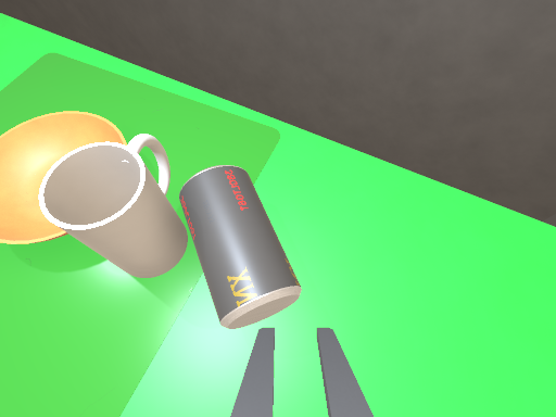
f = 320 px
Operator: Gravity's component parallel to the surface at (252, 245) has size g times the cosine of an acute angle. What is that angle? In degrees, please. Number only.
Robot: 74
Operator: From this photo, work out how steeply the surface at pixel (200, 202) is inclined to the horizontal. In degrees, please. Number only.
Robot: 29
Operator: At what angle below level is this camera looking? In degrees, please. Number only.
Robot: 62
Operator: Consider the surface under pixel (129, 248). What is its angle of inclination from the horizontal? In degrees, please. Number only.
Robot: 90
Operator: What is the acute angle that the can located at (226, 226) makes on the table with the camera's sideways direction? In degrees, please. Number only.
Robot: 67
